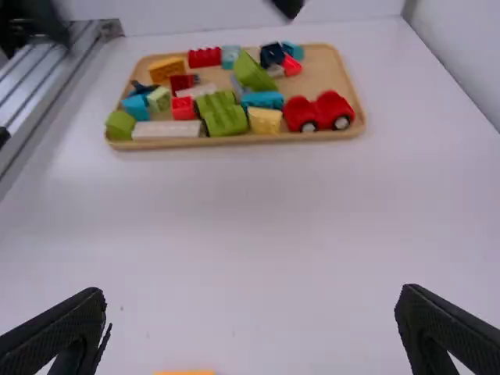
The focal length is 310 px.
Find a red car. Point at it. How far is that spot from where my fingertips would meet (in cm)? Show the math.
Where the fingertips would meet: at (253, 303), depth ≈ 9.5 cm
Red car: at (329, 113), depth ≈ 41.8 cm
Ahead = object depth - fingertip depth = 41.8 - 9.5 = 32.3 cm
Right of the fingertips ≈ 10.6 cm
Down from the fingertips ≈ -14.1 cm
Distance = √(ahead² + right² + down²) = √(32.3² + 10.6² + (-14.1)²) = 36.8 cm
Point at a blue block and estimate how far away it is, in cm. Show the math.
Location: (133, 105)
Edges: (130, 97), (139, 120)
Size in the image = √((139 - 130)² + (120 - 97)²) = 25 px
True size ≈ 3.8 cm
Distance = focal length · true size / size in the image = 310 · 3.8 / 25 = 47.1 cm
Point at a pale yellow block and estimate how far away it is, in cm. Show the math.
Location: (264, 119)
Edges: (249, 120), (280, 120)
Size in the image = 280 - 249 = 31 px
True size ≈ 4.4 cm
Distance = focal length · true size / size in the image = 310 · 4.4 / 31 = 44.0 cm
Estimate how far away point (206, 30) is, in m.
0.69
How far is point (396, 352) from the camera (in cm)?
25.4
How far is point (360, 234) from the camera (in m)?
0.33
